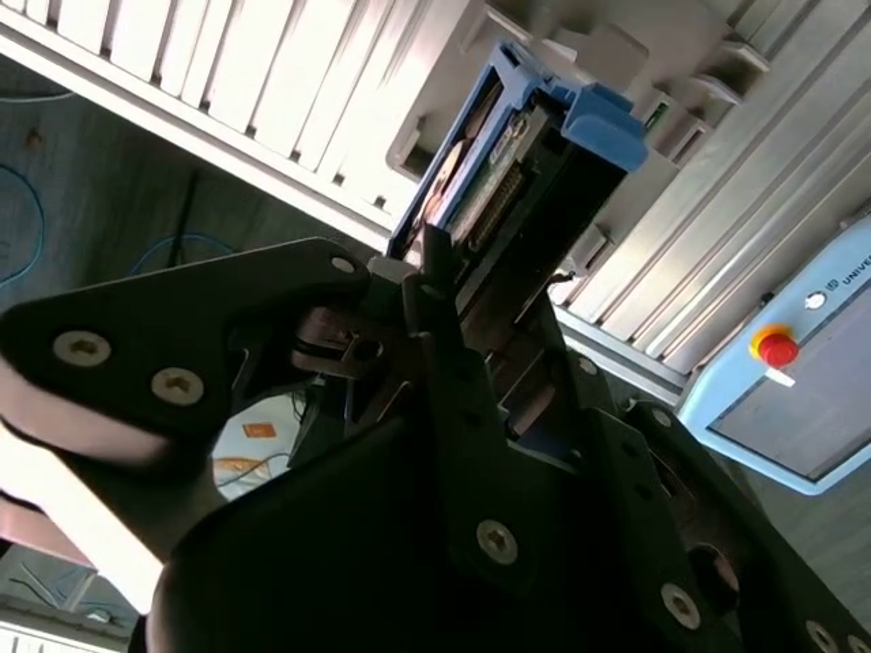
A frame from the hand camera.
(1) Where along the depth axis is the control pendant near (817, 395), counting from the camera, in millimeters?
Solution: 518 millimeters.
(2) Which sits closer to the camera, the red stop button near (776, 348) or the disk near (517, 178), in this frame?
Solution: The disk.
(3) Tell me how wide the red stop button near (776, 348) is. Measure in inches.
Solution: 1.5 inches.
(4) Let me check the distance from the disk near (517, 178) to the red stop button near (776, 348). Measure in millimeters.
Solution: 430 millimeters.
